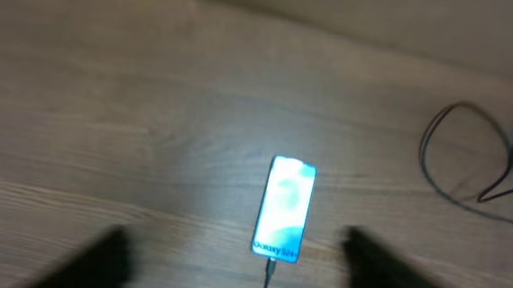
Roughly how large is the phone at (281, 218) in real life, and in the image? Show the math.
Actual size ≈ 15.9 cm
Edges: (273, 257), (295, 159)
Apparent size = √((295 − 273)² + (257 − 159)²) = 100 px
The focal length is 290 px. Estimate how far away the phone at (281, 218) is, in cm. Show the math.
Depth = focal length × actual size ÷ apparent size = 290 × 15.9 ÷ 100 = 46.1 cm
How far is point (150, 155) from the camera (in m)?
0.46
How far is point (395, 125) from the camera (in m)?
0.53
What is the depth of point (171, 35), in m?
0.51
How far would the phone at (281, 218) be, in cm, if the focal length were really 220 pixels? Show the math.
Depth = focal length × actual size ÷ apparent size = 220 × 15.9 ÷ 100 = 35.0 cm
